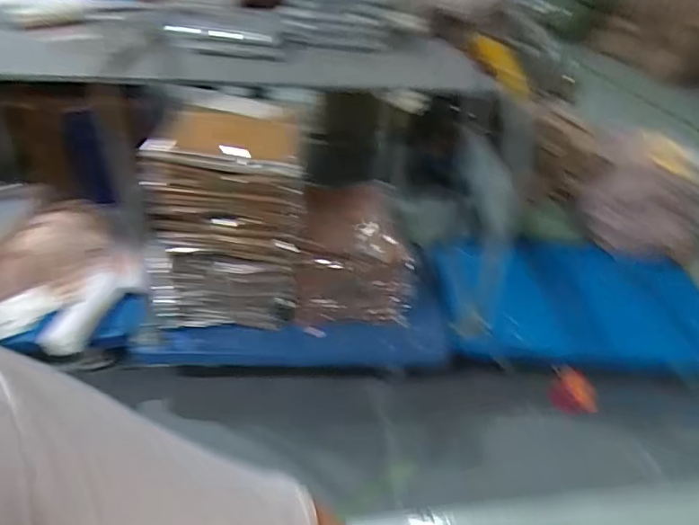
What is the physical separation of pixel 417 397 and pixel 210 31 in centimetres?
123.4

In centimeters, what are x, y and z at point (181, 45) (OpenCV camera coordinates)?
(-48.6, -62.9, 148.6)

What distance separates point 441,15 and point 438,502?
187.3cm

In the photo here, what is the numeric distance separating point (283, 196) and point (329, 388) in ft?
1.97

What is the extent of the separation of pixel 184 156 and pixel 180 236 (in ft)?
0.69

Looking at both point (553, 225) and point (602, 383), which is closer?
point (602, 383)

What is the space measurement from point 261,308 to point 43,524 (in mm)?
1169

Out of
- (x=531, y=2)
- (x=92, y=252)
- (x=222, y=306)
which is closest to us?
(x=222, y=306)

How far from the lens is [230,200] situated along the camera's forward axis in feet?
3.67

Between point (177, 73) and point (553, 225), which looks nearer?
point (177, 73)

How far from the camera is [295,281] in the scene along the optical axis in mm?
1279

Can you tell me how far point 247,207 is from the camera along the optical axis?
1.13 metres

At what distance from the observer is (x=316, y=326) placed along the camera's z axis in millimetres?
1405

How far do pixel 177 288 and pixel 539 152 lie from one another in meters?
1.22

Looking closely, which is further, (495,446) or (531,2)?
(531,2)

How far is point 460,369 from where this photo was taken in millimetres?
1486

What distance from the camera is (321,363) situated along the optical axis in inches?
53.43

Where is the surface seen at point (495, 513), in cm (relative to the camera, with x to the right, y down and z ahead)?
(33.5, 57.6, 117.5)

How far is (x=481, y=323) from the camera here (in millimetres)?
1442

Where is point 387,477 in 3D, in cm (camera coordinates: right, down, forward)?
(9.4, 52.9, 125.9)

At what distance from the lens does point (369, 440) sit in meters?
1.33

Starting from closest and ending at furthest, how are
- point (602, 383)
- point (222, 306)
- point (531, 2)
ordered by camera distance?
point (222, 306) < point (602, 383) < point (531, 2)

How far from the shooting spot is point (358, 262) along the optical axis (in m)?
1.30
